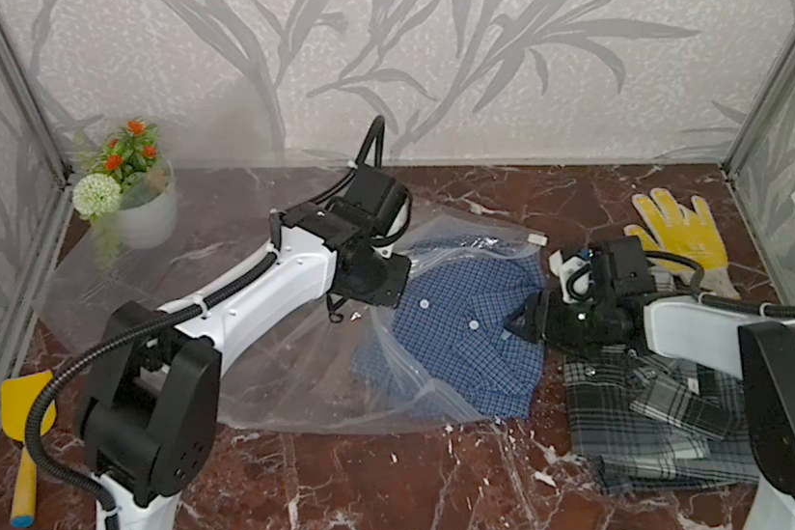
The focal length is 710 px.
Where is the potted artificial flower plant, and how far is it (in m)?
(130, 199), 1.007 m
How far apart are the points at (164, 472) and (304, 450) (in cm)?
41.8
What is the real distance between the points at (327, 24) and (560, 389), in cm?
62.2
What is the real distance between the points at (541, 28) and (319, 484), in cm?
72.1
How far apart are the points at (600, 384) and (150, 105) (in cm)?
81.7
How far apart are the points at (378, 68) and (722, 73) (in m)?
0.549
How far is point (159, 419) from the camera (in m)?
0.517
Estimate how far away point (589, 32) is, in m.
1.077
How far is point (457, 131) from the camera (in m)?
1.219
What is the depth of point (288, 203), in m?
1.176
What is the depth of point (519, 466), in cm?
89.4
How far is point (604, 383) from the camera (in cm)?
93.6
